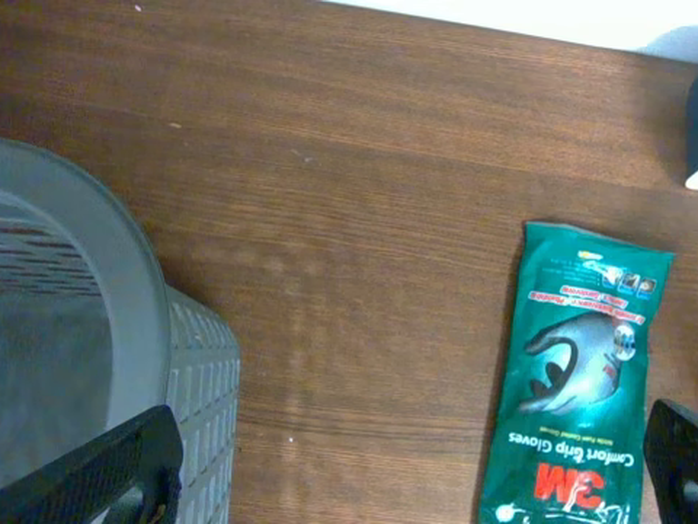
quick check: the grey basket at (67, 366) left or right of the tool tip left
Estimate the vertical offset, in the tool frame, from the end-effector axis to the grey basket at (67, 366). down by 17.7cm
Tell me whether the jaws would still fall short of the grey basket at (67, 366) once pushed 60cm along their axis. no
